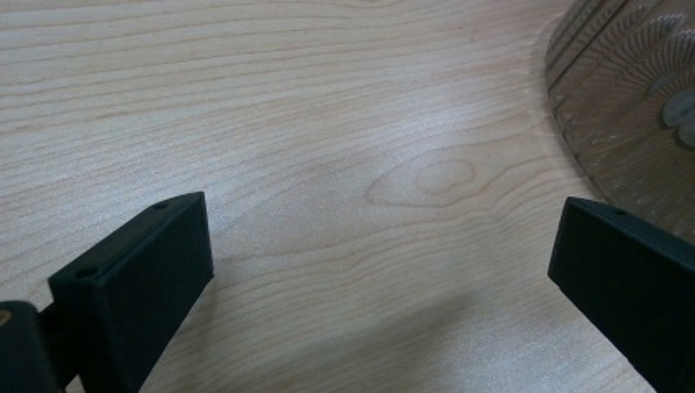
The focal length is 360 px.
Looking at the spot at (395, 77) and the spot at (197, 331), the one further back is the spot at (395, 77).
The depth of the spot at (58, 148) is 112 millimeters.
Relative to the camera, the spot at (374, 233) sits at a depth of 117 millimeters.
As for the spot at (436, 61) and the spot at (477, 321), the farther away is the spot at (436, 61).
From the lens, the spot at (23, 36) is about 127 millimeters away.
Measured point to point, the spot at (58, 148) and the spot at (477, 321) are 143 millimeters apart.
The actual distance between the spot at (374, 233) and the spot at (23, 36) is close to 143 millimeters.
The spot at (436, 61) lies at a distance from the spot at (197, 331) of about 140 millimeters.
